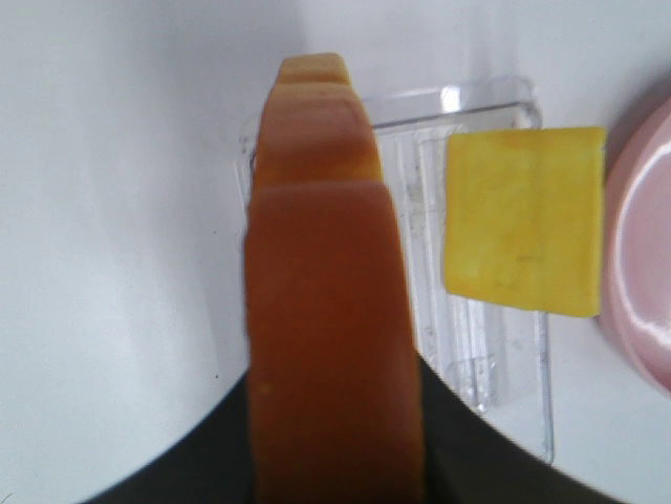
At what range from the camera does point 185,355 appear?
26.6 centimetres

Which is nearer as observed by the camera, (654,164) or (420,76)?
(420,76)

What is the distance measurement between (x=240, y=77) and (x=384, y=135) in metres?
0.079

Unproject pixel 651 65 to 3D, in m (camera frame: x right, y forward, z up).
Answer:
(0.186, 0.306, 0.096)

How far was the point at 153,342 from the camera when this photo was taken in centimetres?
26.1

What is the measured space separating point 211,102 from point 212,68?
15 mm

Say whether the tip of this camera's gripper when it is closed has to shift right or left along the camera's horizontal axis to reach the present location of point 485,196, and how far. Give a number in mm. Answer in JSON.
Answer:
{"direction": "right", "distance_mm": 76}

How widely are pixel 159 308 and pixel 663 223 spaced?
298mm

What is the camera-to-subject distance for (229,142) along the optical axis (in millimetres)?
252

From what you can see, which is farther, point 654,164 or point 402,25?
point 654,164

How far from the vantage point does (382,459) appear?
0.197ft

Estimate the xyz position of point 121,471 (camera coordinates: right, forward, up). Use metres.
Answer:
(-0.109, 0.267, -0.124)

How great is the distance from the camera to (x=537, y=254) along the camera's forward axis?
9.68 inches

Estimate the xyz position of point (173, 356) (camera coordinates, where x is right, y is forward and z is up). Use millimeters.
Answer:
(-81, 265, -65)

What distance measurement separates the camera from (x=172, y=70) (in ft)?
0.785

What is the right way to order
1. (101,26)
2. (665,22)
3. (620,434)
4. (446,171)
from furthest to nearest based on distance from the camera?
(620,434), (665,22), (446,171), (101,26)

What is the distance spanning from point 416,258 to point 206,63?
0.149 m

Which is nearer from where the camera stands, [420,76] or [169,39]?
[169,39]

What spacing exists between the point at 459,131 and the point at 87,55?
0.186 m

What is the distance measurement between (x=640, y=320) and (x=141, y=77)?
1.047 feet

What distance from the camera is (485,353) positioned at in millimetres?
312

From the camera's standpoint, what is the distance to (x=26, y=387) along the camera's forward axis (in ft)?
0.815

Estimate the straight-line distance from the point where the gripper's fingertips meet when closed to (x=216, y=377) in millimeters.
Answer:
170

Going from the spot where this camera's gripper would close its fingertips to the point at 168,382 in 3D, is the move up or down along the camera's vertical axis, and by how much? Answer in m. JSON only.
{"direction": "down", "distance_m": 0.047}

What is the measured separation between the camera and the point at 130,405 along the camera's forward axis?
0.864 ft

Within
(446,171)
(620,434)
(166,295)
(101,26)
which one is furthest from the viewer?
(620,434)

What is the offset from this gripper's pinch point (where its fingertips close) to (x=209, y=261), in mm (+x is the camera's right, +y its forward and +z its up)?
(-63, 140, 15)
